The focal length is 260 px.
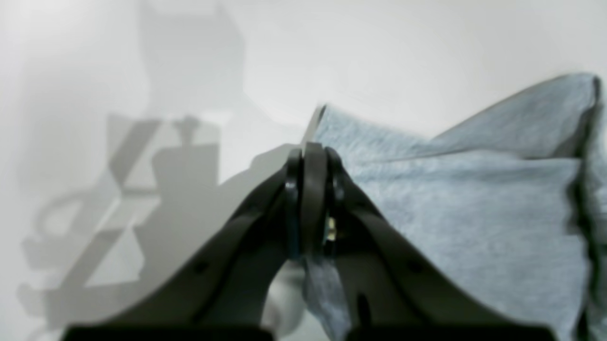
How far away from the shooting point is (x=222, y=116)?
0.12m

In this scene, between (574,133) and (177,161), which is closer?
(177,161)

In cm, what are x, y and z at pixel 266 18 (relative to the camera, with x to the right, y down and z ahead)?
(-2.1, -7.6, 12.5)

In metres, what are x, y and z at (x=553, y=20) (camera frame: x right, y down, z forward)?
(0.159, -0.099, 0.164)

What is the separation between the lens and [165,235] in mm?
123

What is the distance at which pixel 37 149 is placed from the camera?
0.358 feet

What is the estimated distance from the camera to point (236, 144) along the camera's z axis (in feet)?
0.42

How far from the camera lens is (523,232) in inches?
6.73

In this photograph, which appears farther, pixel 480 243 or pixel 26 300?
pixel 480 243

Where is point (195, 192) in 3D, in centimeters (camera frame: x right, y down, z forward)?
(-5.5, 0.9, 12.5)

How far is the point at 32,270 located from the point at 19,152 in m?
0.05

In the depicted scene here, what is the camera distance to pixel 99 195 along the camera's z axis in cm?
11.6

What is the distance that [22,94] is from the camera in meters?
0.11

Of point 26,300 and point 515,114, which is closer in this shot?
point 26,300

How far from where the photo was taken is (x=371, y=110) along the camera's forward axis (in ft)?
0.46

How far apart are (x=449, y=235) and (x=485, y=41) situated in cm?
11.9

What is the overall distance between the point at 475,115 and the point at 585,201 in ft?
0.35

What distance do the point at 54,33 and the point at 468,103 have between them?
0.690 feet

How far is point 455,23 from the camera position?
0.15 meters

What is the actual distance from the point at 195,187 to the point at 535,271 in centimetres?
22.1
